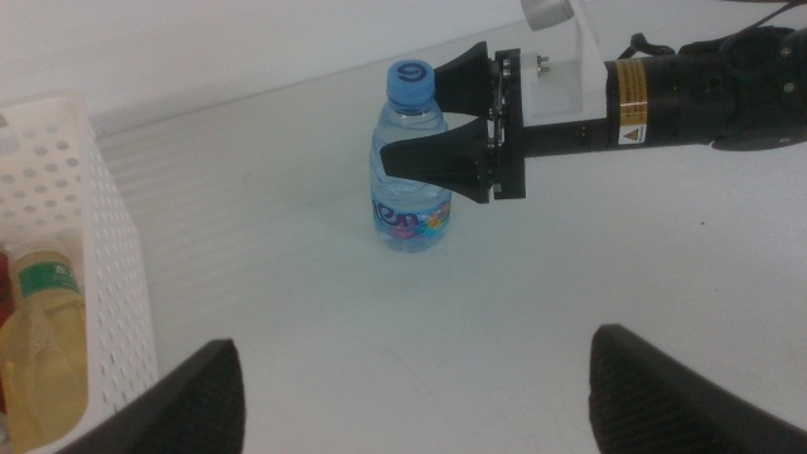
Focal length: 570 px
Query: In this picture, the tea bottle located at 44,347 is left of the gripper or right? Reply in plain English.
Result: With respect to the fingers, the tea bottle located at 44,347 is located on the left.
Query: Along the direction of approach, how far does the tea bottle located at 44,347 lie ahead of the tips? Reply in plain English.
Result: Only counting the approach direction, the tea bottle located at 44,347 is forward of the fingertip plane by 7.9 inches.
